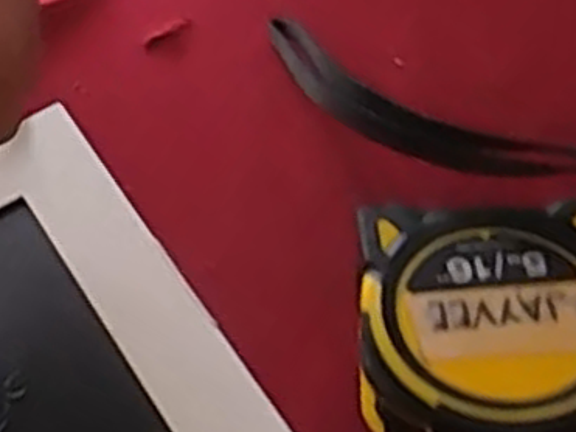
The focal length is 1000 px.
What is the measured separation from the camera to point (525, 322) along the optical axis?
9.35 inches

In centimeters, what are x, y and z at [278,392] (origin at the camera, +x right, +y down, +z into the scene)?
(-0.3, 4.5, 25.9)

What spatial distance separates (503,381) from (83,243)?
0.12 metres

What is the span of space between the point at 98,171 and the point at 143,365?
0.07 m

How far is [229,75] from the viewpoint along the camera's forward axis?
13.02 inches

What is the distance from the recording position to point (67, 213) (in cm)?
28.8

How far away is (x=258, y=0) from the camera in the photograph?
13.54 inches

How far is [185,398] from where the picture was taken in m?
0.26

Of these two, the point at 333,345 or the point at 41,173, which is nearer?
the point at 333,345

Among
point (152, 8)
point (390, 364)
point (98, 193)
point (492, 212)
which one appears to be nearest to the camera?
point (390, 364)

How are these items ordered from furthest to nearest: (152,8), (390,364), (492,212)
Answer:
(152,8) > (492,212) > (390,364)

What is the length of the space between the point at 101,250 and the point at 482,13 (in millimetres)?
152

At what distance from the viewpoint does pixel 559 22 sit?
13.23 inches

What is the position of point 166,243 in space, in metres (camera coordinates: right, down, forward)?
(-0.035, 0.008, 0.285)

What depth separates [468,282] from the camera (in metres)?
0.25

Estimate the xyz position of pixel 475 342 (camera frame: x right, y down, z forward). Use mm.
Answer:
(43, 29, 235)

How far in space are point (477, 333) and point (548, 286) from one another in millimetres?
22

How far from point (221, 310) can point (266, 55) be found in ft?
0.33

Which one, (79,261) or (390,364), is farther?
(79,261)

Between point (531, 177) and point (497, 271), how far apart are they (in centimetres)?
2.6

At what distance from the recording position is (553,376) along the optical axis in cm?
22.8

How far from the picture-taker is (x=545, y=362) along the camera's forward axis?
0.754ft
